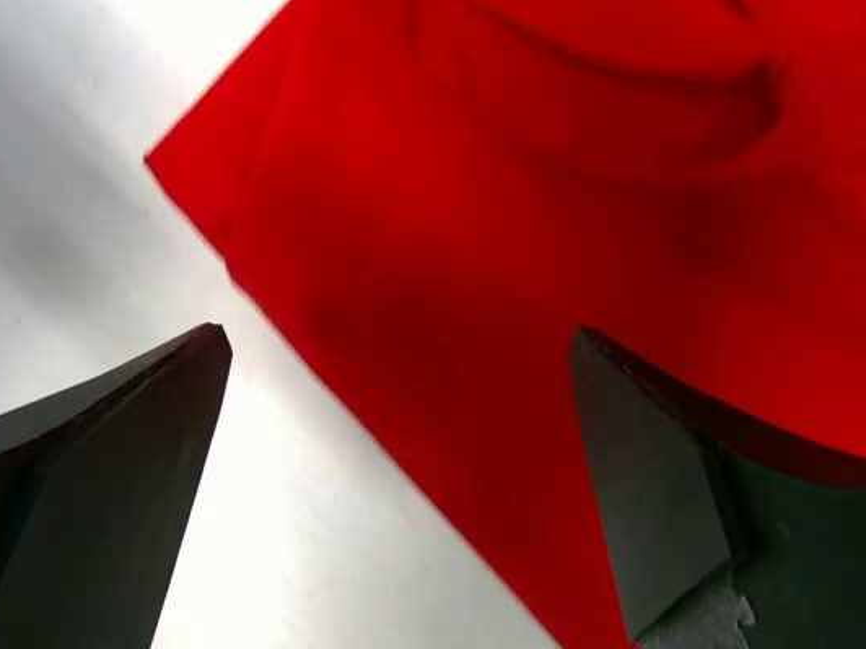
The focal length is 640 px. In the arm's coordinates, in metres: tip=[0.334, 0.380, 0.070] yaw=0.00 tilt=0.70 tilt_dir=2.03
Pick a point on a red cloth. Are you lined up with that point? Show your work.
Red cloth: pixel (632, 104)
Going straight down, the gripper lands at: (454, 289)
Error right in the picture ≈ 0.045 m
Error up in the picture ≈ 0.053 m
Picture right, in the arm's axes = (cos(yaw), sin(yaw)) = (cos(0.00), sin(0.00)) = (1.000, 0.000)
Picture up, in the arm's axes = (-sin(yaw), cos(yaw)) = (0.000, 1.000)
Move = error right × picture right + error up × picture up = 0.045 × (1.000, 0.000) + 0.053 × (0.000, 1.000) = (0.045, 0.053) m
Target = tip + move = (0.334, 0.380) + (0.045, 0.053) = (0.379, 0.433) m
Length of the move = √(0.045² + 0.053²) = 0.070 m
Lined up (within 0.02 m)? 0.070 ≥ 0.02, so no
